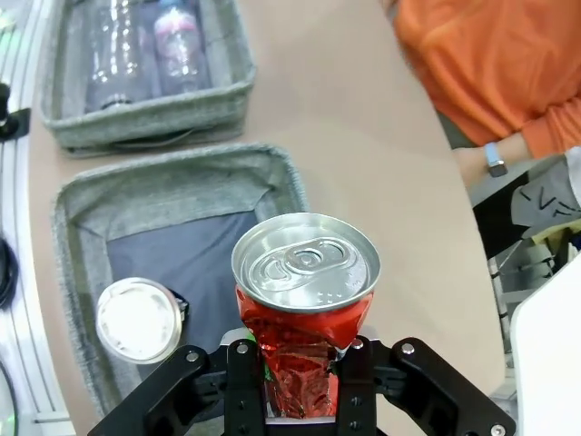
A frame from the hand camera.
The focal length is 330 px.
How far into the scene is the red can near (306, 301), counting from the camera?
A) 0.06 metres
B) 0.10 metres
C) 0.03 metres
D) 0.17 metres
B)

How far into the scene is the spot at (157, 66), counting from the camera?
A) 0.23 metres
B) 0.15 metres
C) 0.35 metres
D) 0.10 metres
C)

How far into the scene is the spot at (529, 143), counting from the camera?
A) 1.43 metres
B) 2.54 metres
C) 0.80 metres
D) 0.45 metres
D)

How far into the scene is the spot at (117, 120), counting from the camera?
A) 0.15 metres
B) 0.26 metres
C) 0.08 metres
B)

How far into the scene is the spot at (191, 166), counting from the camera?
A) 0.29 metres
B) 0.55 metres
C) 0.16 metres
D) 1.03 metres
A)

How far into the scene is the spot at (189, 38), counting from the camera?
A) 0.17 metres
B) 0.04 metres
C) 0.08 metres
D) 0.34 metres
D)

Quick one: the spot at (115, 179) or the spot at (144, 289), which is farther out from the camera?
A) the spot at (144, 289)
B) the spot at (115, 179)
B)

